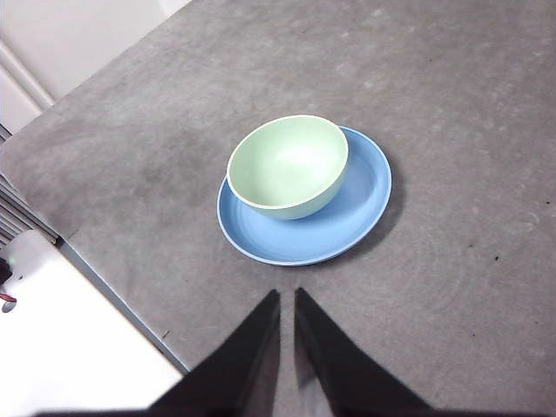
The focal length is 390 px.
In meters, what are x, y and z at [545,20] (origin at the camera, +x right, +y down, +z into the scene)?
(0.364, -0.256, 0.528)

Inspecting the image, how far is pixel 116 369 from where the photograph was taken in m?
0.395

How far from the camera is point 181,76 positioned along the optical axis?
688 millimetres

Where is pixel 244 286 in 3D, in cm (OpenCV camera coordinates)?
(-3.5, 8.2, 41.5)

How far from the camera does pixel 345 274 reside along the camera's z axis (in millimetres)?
391

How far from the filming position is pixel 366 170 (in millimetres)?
443

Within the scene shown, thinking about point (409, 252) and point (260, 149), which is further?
point (260, 149)

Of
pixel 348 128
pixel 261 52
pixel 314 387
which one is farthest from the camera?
pixel 261 52

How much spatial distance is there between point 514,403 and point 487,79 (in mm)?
379

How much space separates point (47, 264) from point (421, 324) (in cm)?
44.3

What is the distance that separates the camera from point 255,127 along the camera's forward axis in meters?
0.561

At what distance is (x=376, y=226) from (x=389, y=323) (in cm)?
10.4

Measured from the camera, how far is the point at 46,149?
662 mm

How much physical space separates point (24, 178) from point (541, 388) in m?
0.708

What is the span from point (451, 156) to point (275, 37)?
394 millimetres

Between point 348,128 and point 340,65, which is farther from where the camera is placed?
point 340,65

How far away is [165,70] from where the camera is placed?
714 millimetres

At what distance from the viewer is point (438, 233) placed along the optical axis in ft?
1.278

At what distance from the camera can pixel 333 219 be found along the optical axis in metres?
0.428

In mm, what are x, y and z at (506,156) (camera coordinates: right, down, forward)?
(245, -56, 421)

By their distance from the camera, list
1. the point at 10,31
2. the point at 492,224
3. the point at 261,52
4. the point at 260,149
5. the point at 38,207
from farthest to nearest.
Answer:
the point at 10,31, the point at 261,52, the point at 38,207, the point at 260,149, the point at 492,224

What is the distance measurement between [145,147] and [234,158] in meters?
0.217

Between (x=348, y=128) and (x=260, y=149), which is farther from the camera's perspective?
(x=348, y=128)
